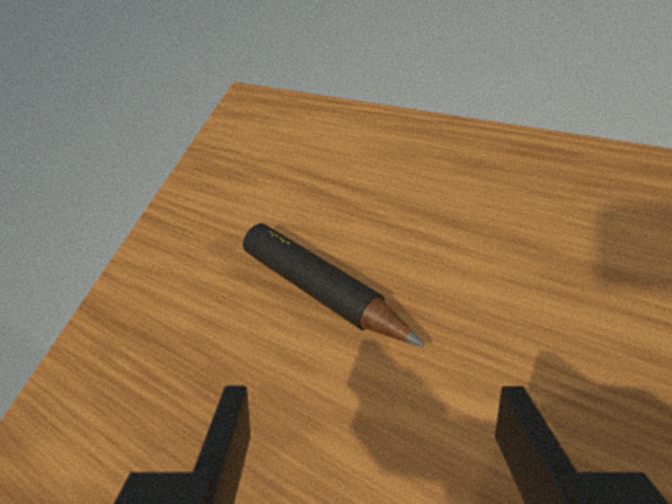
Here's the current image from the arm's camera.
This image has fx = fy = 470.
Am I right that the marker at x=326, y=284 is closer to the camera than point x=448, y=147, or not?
Yep
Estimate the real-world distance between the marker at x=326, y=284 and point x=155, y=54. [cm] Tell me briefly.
distance from the marker at x=326, y=284 to point x=155, y=54 is roughly 232.5cm
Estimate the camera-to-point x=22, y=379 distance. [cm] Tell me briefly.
Point x=22, y=379 is at a depth of 151.2cm.
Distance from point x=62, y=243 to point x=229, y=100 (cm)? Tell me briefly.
The direct distance between point x=229, y=100 and point x=62, y=243 works out to 175.2cm.
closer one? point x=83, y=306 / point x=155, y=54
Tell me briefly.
Measured from the camera, the closer of point x=83, y=306 and point x=155, y=54 is point x=83, y=306.
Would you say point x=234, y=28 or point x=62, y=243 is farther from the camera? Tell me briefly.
Comparing point x=234, y=28 with point x=62, y=243, the object at greater depth is point x=234, y=28.
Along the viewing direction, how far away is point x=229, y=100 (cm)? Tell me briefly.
Along the camera's viewing axis, point x=229, y=100 is 29.8cm out.
